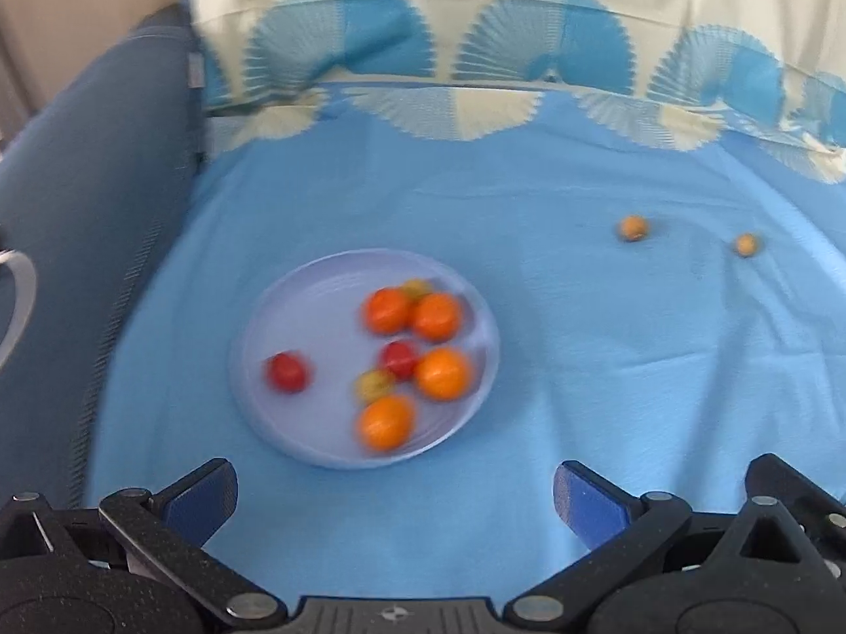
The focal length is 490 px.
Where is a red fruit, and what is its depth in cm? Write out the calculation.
Position in the image: (286, 368)
Edges: (265, 372), (310, 372)
Size in the image = 310 - 265 = 45 px
Physical size: about 3.4 cm
Distance from the camera = focal length * physical size / size in the image = 490 * 3.4 / 45 = 37.0 cm
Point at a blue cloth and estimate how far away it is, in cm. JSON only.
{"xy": [668, 359], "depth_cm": 36.5}
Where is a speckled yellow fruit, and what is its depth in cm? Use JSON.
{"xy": [632, 226], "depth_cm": 43.6}
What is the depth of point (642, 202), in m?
0.479
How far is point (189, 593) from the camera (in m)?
0.062
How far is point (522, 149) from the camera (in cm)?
53.1
